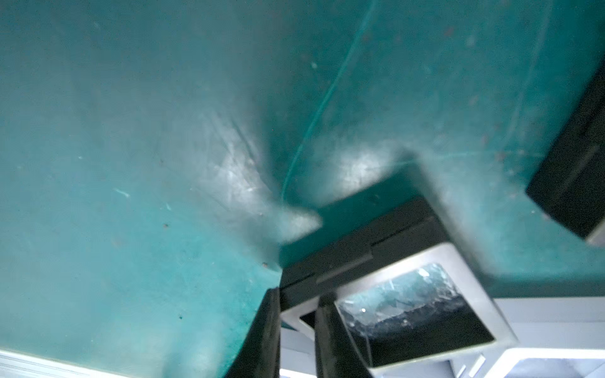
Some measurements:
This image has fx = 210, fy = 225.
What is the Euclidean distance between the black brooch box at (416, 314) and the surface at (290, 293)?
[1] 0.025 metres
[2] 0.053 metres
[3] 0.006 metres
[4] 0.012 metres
2
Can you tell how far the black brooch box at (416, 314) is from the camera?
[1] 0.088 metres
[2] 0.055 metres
1
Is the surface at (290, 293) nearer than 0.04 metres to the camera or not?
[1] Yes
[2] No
2
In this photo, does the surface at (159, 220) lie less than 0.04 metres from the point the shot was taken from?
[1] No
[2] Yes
1
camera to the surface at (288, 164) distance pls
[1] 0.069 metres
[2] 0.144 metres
1
